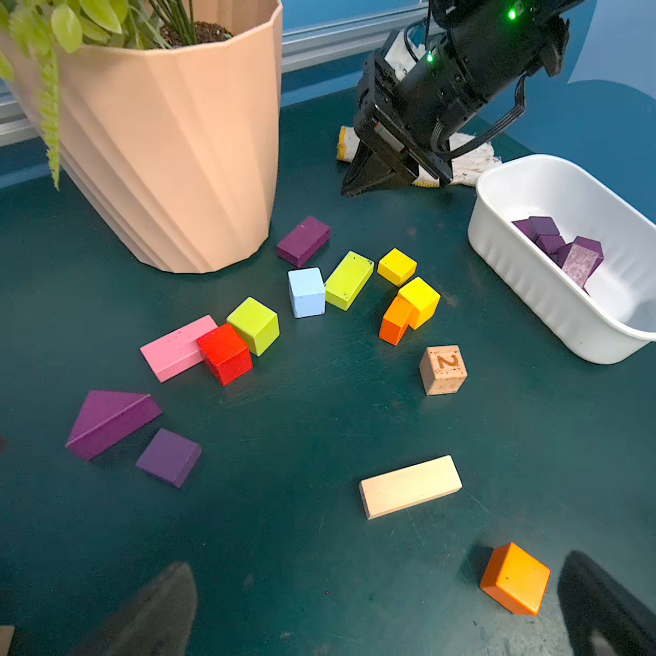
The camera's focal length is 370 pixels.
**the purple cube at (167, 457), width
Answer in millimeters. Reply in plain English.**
The real width of the purple cube at (167, 457) is roughly 34 millimeters.

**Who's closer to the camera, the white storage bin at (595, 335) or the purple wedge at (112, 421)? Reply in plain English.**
The white storage bin at (595, 335) and the purple wedge at (112, 421) differ in depth, and the closer of them is the purple wedge.

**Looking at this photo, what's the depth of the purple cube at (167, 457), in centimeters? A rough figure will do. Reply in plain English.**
Along the camera's viewing axis, the purple cube at (167, 457) is 25 centimeters out.

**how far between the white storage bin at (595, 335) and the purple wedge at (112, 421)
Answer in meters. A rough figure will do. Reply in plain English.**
The white storage bin at (595, 335) and the purple wedge at (112, 421) sit about 0.40 meters from each other.

